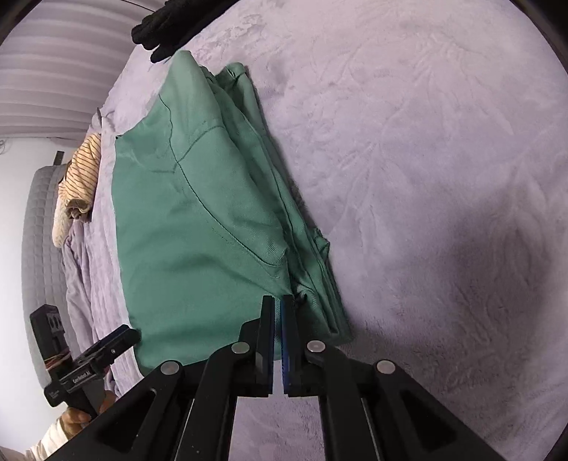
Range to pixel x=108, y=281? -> 16.7 inches.
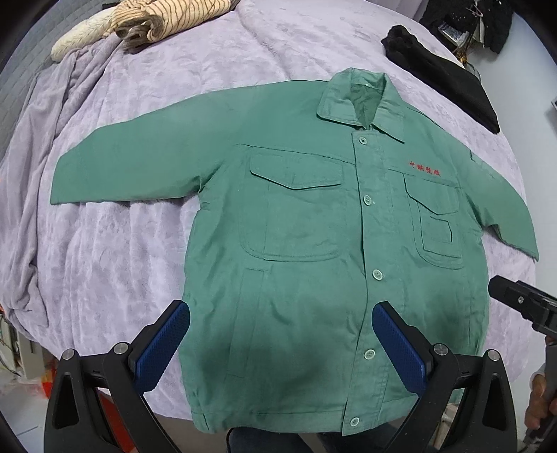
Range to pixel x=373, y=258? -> 9.7 inches.
